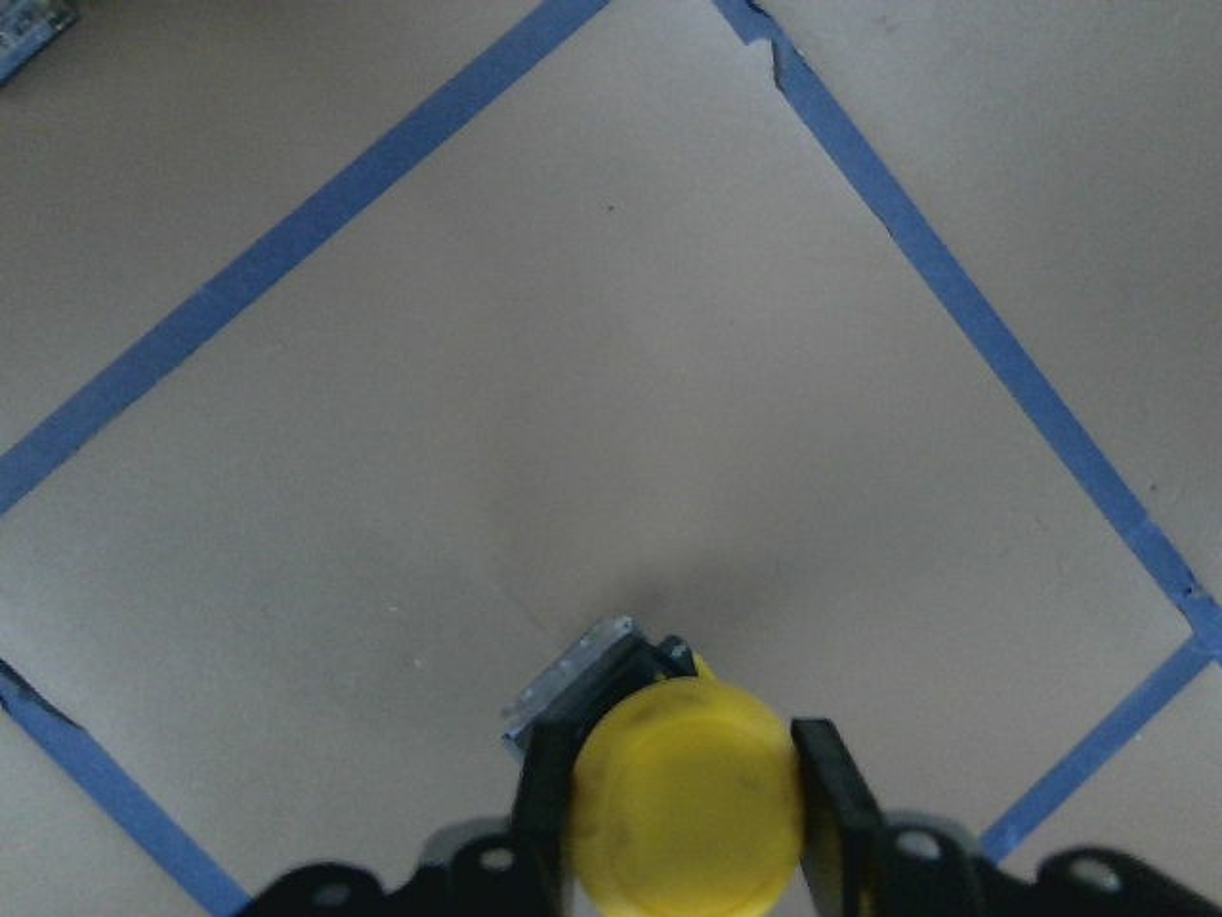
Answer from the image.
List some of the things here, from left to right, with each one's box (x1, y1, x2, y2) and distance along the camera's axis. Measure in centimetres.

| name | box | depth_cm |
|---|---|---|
| blue tape | [0, 659, 248, 917] | 21.2 |
| blue tape | [0, 0, 609, 516] | 20.8 |
| blue tape | [716, 0, 1222, 659] | 22.6 |
| blue tape | [981, 638, 1212, 862] | 24.6 |

